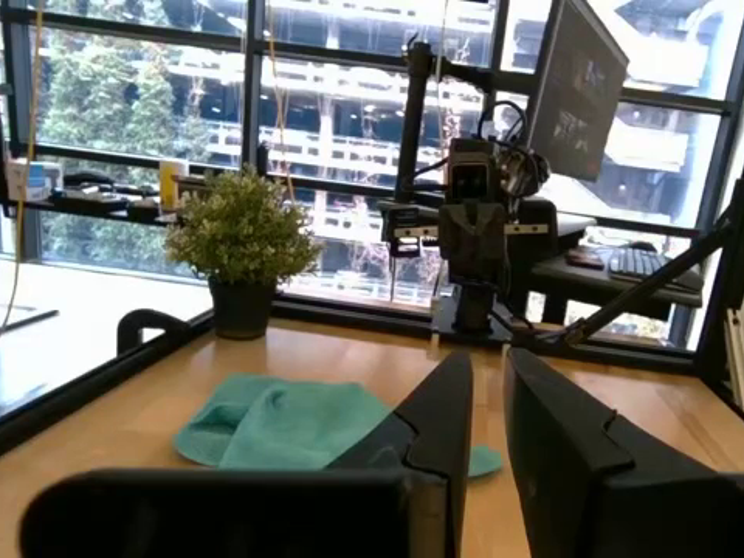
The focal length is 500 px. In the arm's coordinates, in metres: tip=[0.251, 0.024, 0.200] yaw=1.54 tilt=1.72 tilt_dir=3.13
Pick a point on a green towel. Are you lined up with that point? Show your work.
Green towel: at (278, 425)
Going straight down, the gripper lands: below the image
Offset right in the image ≈ -0.130 m
Offset up in the image ≈ 0.298 m
Image right, in the arm's axes = (cos(yaw), sin(yaw)) = (cos(1.54), sin(1.54)) = (0.031, 1.000)
Image up, in the arm's axes = (-sin(yaw), cos(yaw)) = (-1.000, 0.031)
Move = offset right · image right + offset up · image up = -0.130 · (0.031, 1.000) + 0.298 · (-1.000, 0.031) = (-0.302, -0.121) m
Target = tip + move = (0.251, 0.024) + (-0.302, -0.121) = (-0.051, -0.097) m
Distance to move = √((-0.302)² + (-0.121)²) = 0.325 m
Lined up (within 0.02 m)? 0.325 ≥ 0.02, so no
